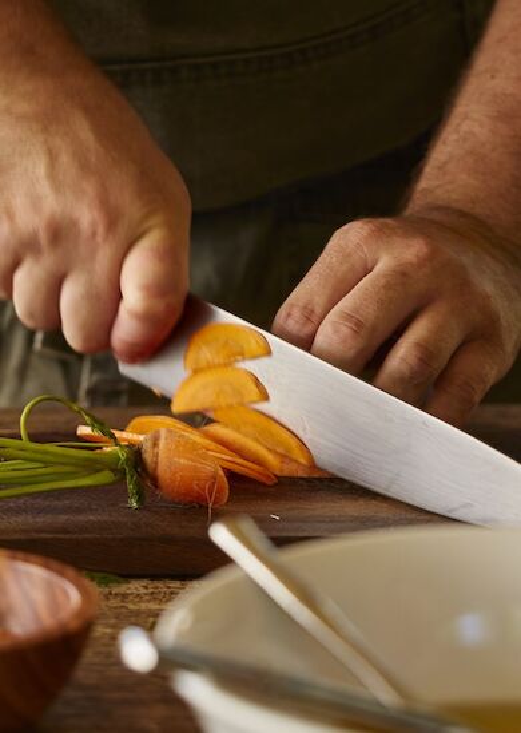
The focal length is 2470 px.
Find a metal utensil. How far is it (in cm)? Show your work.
Pixel: (305, 606)
Endpoints: (219, 520), (401, 702)
Apparent size = sqrt((401 - 219)^2 + (702 - 520)^2) = 257 px
Physical size ≈ 9.5 cm
Depth = focal length * physical size / apparent size = 2470 * 9.5 / 257 = 91.3 cm
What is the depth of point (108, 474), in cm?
128.2
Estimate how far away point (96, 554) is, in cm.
120.2
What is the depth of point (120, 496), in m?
1.28
